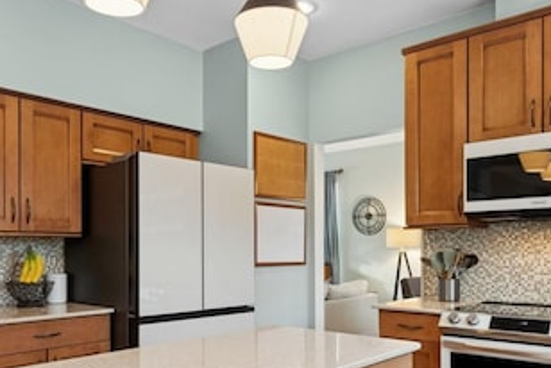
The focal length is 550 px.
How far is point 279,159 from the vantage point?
13.9ft

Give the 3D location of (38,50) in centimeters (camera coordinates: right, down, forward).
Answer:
(-143, -79, 328)

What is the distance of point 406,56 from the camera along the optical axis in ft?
11.6

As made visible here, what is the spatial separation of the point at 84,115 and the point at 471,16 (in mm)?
2557

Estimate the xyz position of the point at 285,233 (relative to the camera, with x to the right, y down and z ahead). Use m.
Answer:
(0.07, 0.40, 4.27)

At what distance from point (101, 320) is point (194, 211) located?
846 mm

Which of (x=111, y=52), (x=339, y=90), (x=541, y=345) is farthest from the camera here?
(x=339, y=90)

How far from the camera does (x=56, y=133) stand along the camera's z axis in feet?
10.8

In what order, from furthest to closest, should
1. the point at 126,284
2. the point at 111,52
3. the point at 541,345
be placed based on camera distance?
the point at 111,52, the point at 126,284, the point at 541,345

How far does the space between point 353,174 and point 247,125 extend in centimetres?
431

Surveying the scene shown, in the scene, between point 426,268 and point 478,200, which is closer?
point 478,200

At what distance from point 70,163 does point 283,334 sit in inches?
77.3

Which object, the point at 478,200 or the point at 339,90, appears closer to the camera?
the point at 478,200

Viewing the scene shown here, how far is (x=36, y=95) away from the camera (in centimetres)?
323

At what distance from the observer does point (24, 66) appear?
3201mm

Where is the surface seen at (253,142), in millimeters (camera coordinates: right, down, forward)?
(-171, -290, 3982)

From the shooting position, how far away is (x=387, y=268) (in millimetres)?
7513

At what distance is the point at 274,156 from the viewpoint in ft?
13.8

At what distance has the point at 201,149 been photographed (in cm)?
423

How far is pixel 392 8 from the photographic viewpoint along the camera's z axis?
3642 millimetres

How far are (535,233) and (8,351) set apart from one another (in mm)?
2987

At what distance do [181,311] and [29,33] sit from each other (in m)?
1.89
